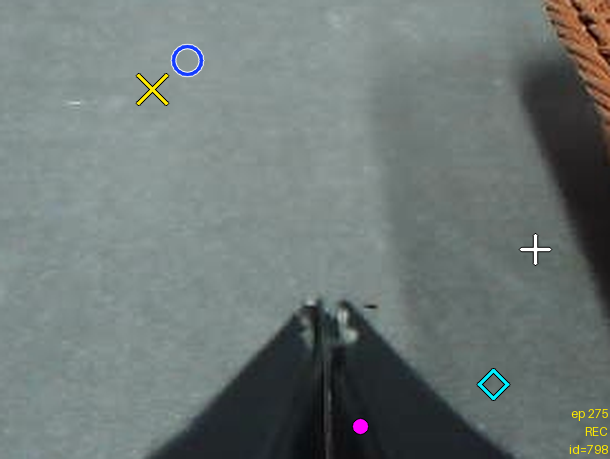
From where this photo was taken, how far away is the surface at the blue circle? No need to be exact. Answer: 43 cm.
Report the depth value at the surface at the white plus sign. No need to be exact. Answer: 33 cm.
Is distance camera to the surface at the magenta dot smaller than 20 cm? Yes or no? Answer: Yes.
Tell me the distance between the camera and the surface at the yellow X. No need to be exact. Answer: 41 cm.
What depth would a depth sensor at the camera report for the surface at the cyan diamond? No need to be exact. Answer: 29 cm.
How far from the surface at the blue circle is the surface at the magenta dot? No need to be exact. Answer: 35 cm.
